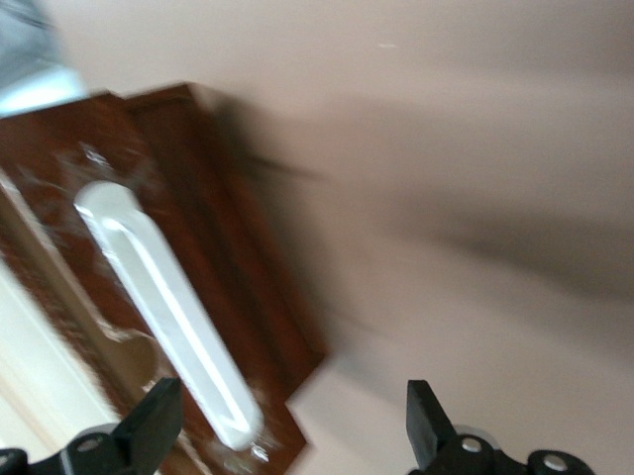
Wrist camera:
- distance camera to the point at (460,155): 25.7 cm
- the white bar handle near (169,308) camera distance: 31.9 cm
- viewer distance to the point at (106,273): 31.2 cm
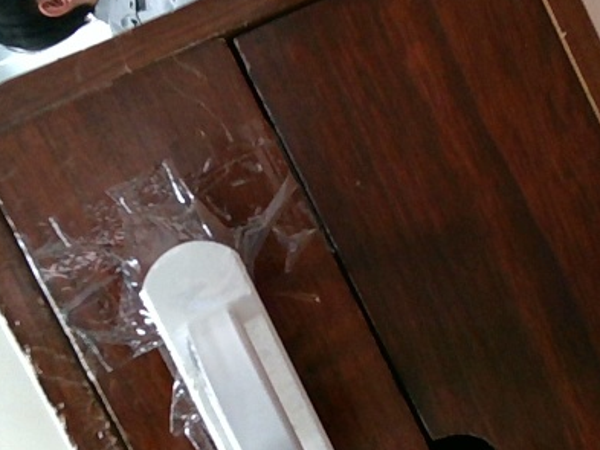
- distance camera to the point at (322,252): 19.4 cm
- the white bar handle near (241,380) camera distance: 15.5 cm
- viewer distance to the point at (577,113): 21.4 cm
